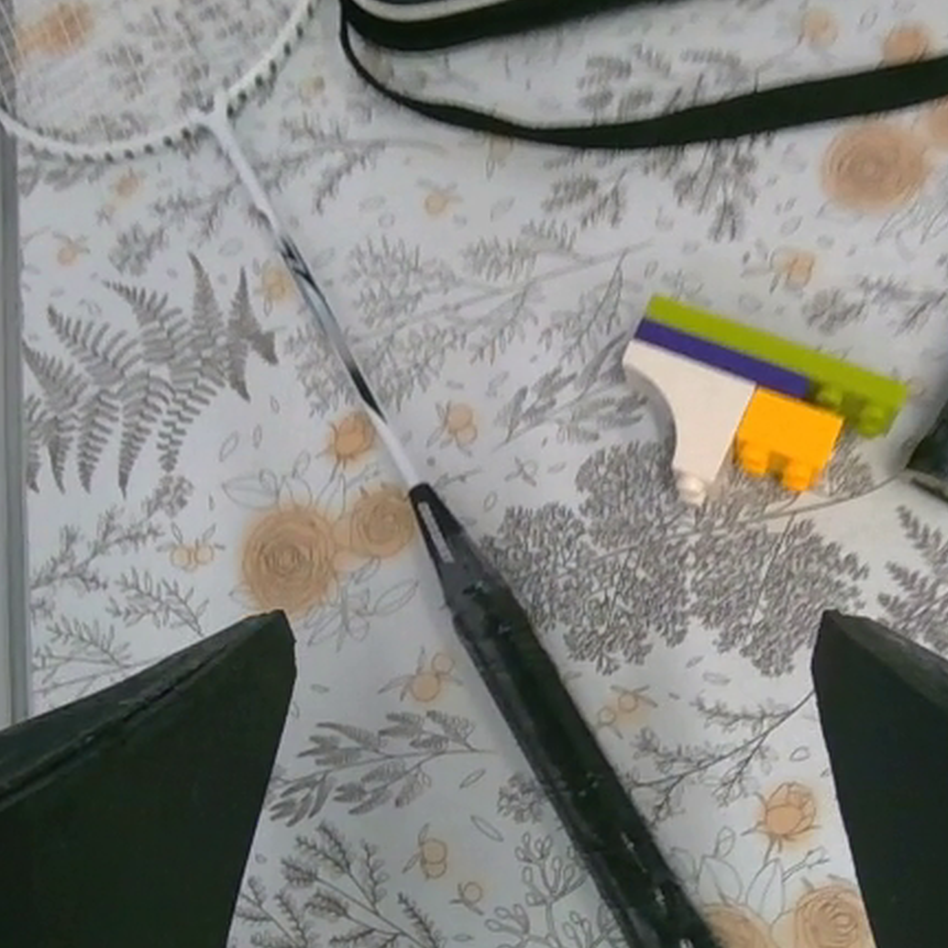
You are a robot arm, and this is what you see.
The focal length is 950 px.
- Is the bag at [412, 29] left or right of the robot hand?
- left
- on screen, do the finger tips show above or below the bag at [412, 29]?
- below
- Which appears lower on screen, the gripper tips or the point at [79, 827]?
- the point at [79, 827]
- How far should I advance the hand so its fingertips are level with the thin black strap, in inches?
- 11.5 in
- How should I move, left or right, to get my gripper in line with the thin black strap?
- right
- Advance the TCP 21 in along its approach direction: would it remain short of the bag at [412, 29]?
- no
